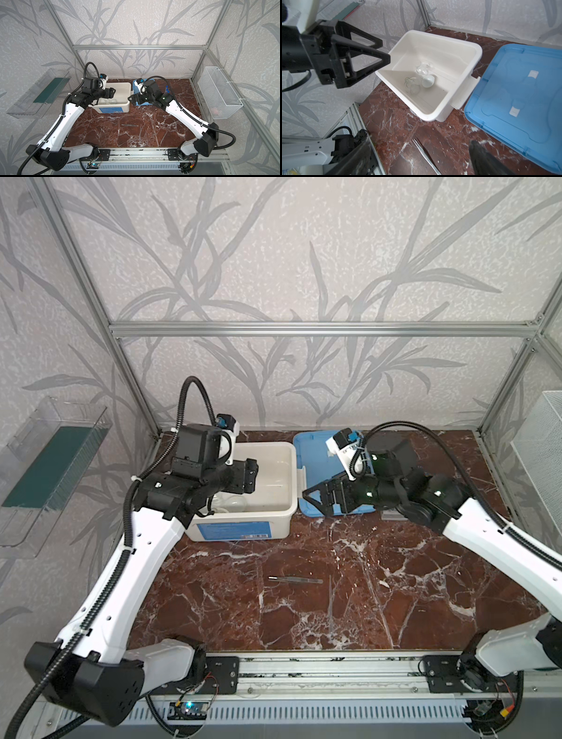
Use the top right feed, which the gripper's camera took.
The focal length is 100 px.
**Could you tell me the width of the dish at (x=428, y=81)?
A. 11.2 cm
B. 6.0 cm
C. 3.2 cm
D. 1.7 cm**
B.

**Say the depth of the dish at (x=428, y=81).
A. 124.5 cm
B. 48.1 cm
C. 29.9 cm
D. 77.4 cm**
B.

